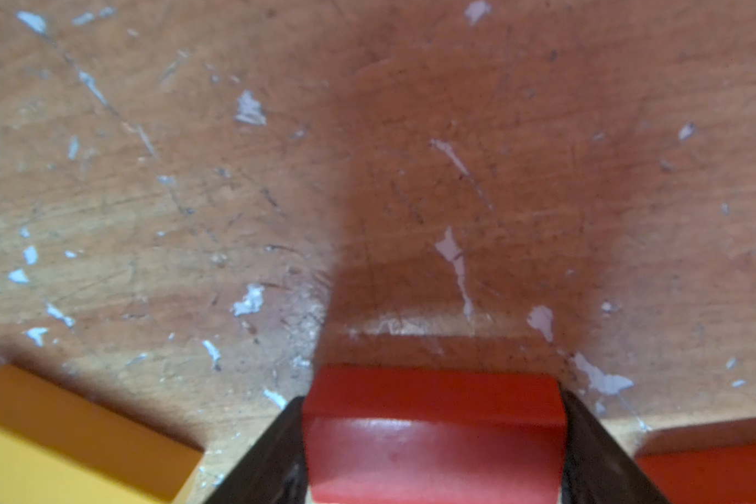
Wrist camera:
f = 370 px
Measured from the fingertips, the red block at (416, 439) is 13mm away.
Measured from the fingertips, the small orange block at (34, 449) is 103mm away.
